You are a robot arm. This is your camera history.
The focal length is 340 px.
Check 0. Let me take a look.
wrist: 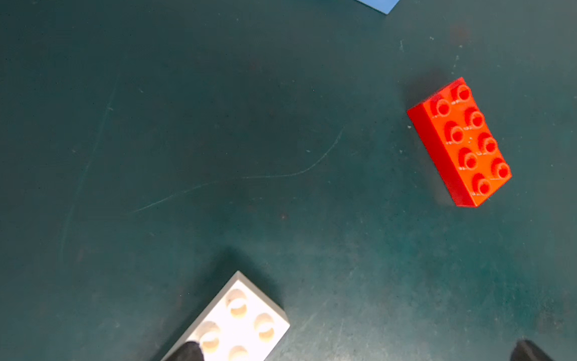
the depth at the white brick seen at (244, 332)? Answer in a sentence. The scene depth at the white brick seen at (244, 332) is 151 mm.
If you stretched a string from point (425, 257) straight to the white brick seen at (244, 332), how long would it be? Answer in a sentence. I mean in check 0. The estimated distance from the white brick seen at (244, 332) to point (425, 257) is 103 mm.
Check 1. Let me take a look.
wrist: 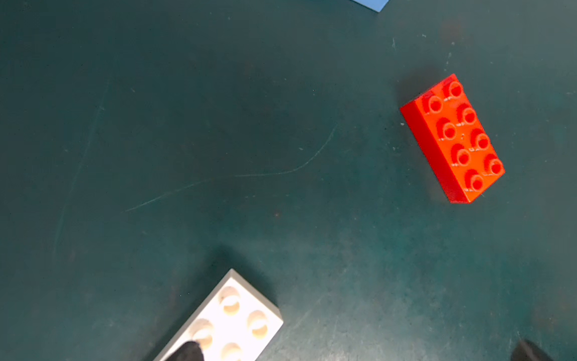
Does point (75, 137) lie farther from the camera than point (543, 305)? No
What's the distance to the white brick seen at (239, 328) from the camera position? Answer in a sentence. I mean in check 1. The white brick seen at (239, 328) lies at roughly 153 mm from the camera.
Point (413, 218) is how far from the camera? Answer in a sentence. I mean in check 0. The distance from the camera to point (413, 218) comes out to 183 mm.
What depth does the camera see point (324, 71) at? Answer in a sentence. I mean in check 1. The estimated depth of point (324, 71) from the camera is 183 mm.
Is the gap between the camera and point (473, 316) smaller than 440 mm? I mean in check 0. Yes
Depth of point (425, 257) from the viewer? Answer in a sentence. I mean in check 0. Point (425, 257) is at a depth of 183 mm.
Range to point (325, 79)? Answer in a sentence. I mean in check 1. Point (325, 79) has a depth from the camera of 183 mm.
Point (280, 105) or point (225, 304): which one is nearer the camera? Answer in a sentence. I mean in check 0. Between point (280, 105) and point (225, 304), the one that comes first in depth is point (225, 304).
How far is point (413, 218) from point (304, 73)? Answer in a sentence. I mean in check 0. The straight-line distance between point (413, 218) and point (304, 73) is 96 mm.
